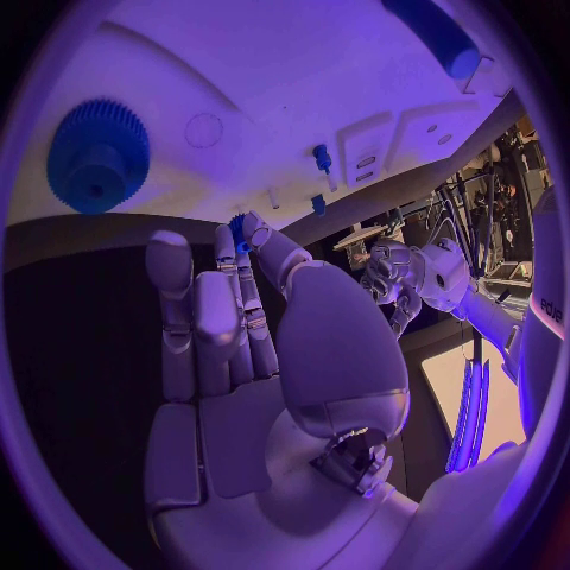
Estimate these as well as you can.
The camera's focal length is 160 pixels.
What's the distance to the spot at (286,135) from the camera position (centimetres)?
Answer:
9.9 centimetres
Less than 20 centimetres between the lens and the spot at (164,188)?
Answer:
yes
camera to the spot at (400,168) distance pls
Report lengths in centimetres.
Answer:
18.0 centimetres
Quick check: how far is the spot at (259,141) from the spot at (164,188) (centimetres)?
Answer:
7.9 centimetres
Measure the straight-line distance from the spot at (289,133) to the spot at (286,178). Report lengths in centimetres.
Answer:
6.0 centimetres
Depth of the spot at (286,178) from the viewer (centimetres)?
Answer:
15.8 centimetres
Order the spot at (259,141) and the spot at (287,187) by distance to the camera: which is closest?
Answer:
the spot at (259,141)
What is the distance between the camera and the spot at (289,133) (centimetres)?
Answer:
9.8 centimetres
